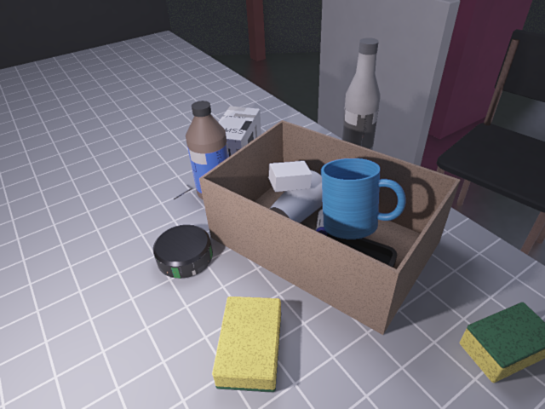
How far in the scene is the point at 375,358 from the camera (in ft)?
1.60

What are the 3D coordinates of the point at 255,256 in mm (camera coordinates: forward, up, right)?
(600, -76, -26)

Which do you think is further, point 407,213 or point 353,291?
point 407,213

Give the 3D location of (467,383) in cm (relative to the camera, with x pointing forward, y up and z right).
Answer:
(46.2, -20.3, 22.2)

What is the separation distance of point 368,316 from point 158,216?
38.9cm

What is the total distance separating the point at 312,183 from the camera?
647 millimetres

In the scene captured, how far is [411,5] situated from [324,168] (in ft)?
4.15

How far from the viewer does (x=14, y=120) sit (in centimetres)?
98.6

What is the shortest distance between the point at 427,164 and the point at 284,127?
73.34 inches

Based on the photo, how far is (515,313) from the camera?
0.48 metres

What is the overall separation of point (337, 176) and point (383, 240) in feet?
0.42

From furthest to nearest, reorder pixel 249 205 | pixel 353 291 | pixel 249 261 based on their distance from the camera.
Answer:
pixel 249 261 → pixel 249 205 → pixel 353 291

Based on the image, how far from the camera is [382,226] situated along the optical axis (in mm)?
656

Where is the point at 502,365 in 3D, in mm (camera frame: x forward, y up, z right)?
(436, -172, 247)

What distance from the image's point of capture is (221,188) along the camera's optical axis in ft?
1.83

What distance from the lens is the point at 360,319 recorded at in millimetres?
522

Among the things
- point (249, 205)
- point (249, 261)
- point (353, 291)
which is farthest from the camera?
point (249, 261)

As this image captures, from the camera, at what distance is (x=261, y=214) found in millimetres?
530

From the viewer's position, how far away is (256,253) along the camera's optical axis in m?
0.59

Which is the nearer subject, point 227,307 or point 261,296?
point 227,307

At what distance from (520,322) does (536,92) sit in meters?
1.43

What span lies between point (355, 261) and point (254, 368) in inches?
6.50
